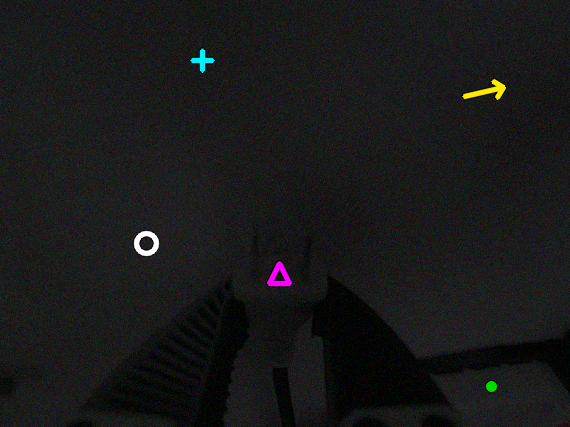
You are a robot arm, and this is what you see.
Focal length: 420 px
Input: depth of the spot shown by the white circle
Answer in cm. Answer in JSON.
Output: {"result_cm": 11.4}
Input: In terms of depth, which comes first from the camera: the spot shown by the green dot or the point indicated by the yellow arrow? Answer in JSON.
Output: {"result": "point indicated by the yellow arrow"}
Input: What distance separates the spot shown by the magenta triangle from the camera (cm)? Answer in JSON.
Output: {"result_cm": 11.3}
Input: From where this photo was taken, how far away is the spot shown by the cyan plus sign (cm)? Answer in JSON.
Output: {"result_cm": 8.4}
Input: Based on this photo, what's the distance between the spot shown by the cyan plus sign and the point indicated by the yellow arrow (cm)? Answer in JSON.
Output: {"result_cm": 6.9}
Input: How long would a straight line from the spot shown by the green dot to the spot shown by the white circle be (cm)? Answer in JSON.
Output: {"result_cm": 14.1}
